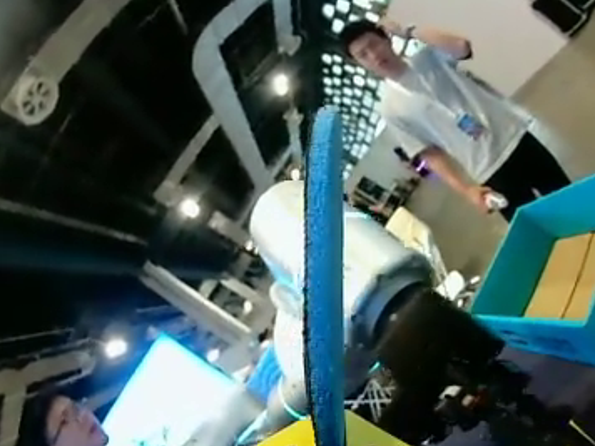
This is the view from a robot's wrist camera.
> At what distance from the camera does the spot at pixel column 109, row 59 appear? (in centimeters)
359.4 centimeters
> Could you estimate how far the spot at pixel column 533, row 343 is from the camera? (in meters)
0.503 meters
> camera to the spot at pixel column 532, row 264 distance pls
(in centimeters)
68.6 centimeters
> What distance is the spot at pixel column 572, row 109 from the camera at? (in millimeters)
2579 millimeters
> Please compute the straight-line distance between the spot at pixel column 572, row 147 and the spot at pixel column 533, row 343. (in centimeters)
274.4 centimeters
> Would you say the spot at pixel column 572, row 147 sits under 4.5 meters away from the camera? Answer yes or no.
yes
